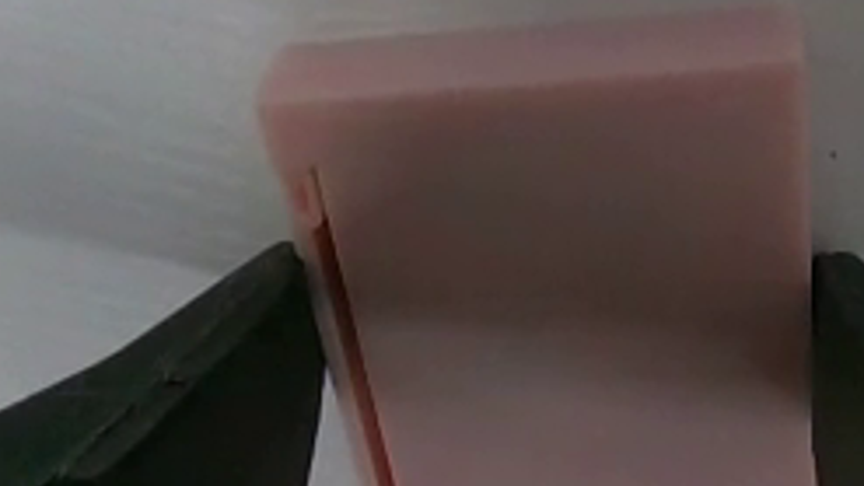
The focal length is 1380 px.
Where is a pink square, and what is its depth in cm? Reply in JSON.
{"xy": [554, 236], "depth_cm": 13.1}
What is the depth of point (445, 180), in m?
0.128
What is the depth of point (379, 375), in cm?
14.0
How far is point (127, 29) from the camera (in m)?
0.132
